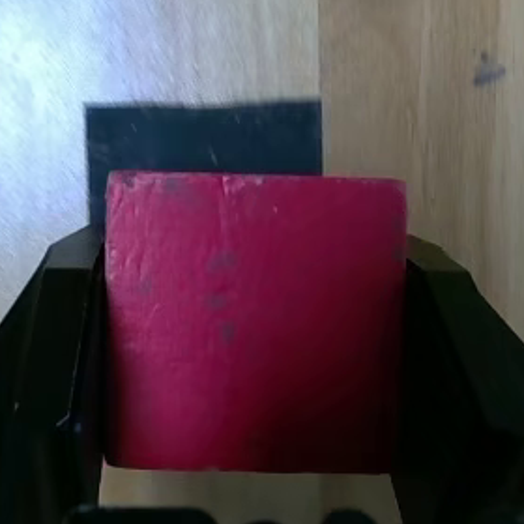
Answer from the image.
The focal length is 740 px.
How wide is the red block at <253, 287> where the fingers would close on it? (Unit: centimetres)
4.1 centimetres.
Checking: how far is the red block at <253, 287> from my camera right now? (Unit: centimetres)
10.4 centimetres.
